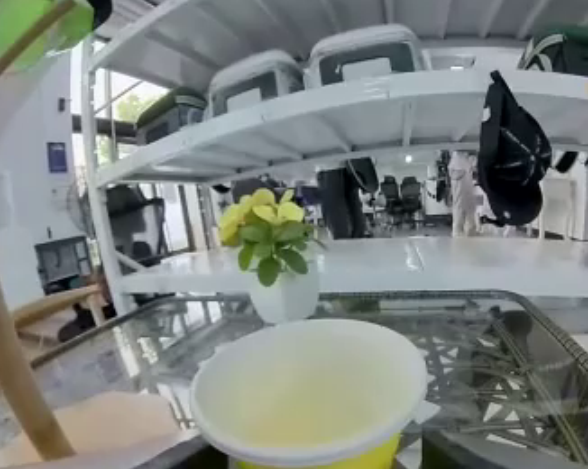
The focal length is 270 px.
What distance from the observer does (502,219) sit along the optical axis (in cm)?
41.1

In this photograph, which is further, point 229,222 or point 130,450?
point 229,222

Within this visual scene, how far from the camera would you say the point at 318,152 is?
3.802 ft

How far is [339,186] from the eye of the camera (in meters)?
2.316

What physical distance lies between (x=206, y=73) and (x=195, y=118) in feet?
1.308

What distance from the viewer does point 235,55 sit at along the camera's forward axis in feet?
3.426

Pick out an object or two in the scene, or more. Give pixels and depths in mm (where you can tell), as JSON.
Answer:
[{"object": "high cup", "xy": [24, 11]}, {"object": "table", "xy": [540, 367], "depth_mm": 151}, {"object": "upright cup", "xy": [309, 428]}, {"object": "flower pot", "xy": [278, 275], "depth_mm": 278}]

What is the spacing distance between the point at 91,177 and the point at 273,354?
1049 mm

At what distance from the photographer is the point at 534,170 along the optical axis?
370 mm

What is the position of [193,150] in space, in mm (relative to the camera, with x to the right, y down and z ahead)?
(-268, -232, 734)

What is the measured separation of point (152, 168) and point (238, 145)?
29.8 centimetres

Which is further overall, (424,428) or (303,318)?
(303,318)

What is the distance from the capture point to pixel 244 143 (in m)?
0.782

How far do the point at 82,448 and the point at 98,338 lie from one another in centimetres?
30.8

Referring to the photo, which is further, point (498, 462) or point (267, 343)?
point (267, 343)

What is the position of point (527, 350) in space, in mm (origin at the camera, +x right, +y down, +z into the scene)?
(209, 93, 178)

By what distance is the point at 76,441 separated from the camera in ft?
0.391

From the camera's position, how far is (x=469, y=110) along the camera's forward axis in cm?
56.2
